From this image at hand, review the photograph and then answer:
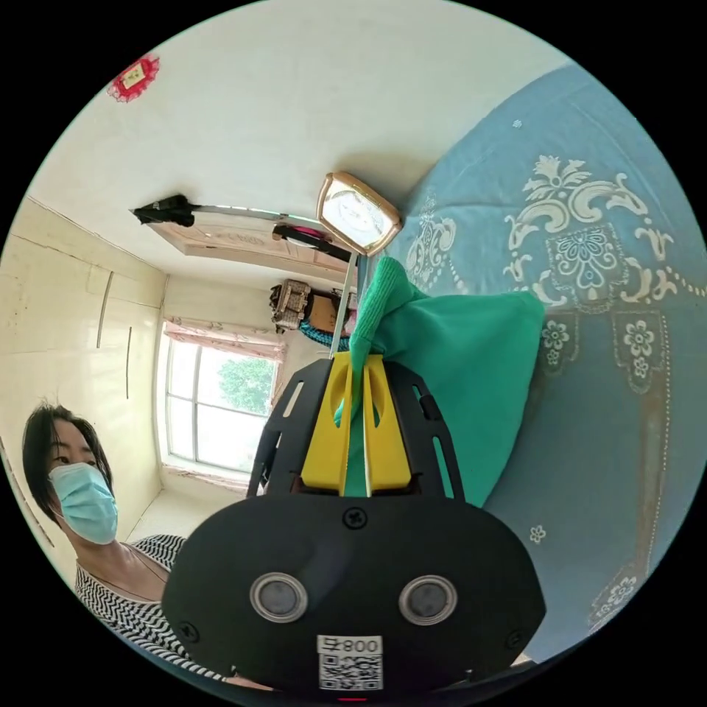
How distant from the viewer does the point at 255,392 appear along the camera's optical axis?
4.302 metres

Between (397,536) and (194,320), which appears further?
(194,320)

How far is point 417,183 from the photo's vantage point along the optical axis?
2.605ft

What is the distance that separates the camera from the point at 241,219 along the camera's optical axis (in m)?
1.335

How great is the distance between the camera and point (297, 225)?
4.589 ft

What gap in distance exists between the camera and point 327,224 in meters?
1.262

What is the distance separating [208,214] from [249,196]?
0.514 meters

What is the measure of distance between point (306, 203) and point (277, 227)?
1.265 feet

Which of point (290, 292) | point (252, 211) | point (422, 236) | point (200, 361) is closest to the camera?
point (422, 236)

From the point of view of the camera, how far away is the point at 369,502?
0.048 metres

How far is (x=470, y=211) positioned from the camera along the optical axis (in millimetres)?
467

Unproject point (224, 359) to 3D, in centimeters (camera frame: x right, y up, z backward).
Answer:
(-291.4, 1.3, -401.1)

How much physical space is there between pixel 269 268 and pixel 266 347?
179.4 centimetres

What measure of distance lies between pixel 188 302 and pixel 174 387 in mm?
2096

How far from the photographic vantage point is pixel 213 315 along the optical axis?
11.815ft

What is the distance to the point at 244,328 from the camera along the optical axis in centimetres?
378.5

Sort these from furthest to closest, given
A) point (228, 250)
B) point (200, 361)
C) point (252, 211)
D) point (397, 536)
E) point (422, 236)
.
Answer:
point (200, 361), point (228, 250), point (252, 211), point (422, 236), point (397, 536)

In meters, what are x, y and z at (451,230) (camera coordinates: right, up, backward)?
(0.312, 0.425, -0.566)

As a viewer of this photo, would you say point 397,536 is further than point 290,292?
No

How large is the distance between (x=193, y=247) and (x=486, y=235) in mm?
3495

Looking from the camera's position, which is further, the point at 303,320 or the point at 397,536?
the point at 303,320

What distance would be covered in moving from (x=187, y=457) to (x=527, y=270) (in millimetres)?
6787

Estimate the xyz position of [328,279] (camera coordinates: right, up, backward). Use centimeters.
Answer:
(-41.2, 114.6, -282.2)
